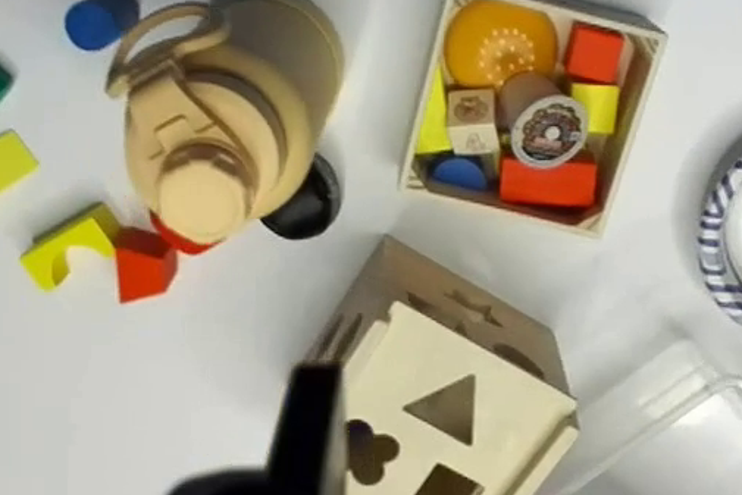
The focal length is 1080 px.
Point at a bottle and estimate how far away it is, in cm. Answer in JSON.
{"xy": [227, 88], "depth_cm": 46.6}
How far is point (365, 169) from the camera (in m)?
0.73
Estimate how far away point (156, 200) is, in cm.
46.0
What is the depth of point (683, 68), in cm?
70.0
